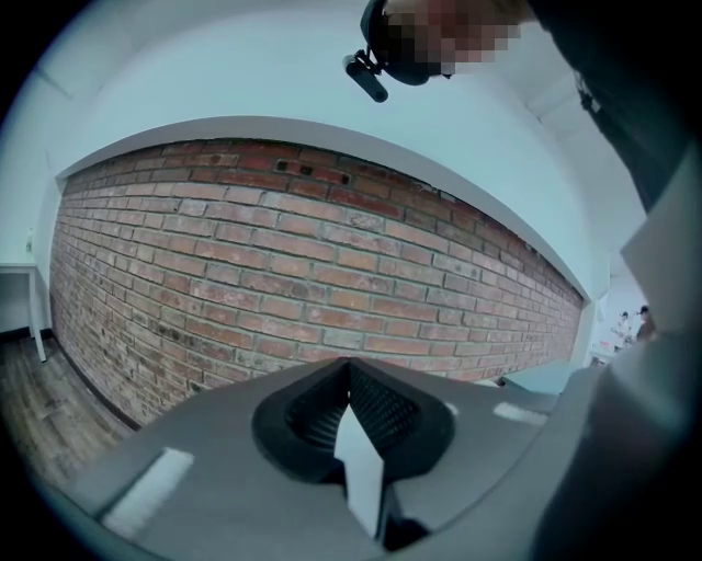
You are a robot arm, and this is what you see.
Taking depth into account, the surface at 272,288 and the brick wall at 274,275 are 3.5 centimetres apart.
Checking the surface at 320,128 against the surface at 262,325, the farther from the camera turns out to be the surface at 262,325.
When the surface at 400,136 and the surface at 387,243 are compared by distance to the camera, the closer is the surface at 400,136.
